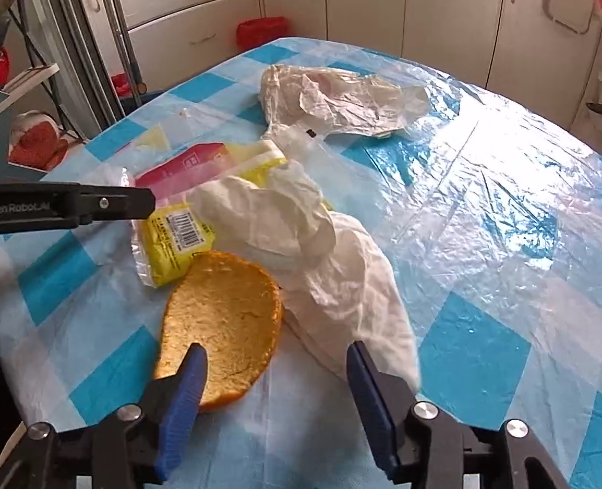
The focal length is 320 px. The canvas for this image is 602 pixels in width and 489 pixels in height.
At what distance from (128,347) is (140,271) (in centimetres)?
4.5

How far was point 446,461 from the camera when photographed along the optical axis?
55 mm

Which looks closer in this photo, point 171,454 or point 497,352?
point 171,454

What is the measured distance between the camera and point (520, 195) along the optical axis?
196mm

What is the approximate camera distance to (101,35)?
2.617 feet

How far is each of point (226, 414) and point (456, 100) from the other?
1.110 feet

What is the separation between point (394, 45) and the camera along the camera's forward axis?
1.113 metres

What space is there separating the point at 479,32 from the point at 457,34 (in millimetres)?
91

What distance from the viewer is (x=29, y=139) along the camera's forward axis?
37.0 cm

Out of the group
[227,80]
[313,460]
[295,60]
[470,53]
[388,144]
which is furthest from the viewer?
[470,53]

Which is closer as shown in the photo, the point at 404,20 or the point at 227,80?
the point at 227,80

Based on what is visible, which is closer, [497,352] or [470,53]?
[497,352]

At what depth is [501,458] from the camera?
5.6 centimetres

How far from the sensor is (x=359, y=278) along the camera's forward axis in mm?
128

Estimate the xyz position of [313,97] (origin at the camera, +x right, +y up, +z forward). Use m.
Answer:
(0.012, 0.121, 0.244)

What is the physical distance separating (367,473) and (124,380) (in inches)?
4.49

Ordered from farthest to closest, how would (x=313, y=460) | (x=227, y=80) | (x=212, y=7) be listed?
(x=212, y=7) → (x=227, y=80) → (x=313, y=460)

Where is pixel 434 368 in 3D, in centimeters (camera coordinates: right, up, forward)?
(6.0, -5.3, 12.6)

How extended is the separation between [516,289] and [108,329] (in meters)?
0.221

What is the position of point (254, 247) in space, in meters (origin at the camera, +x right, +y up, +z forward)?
(-0.022, -0.001, 0.154)

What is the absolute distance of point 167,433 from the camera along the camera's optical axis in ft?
0.211

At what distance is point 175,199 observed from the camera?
18.2cm
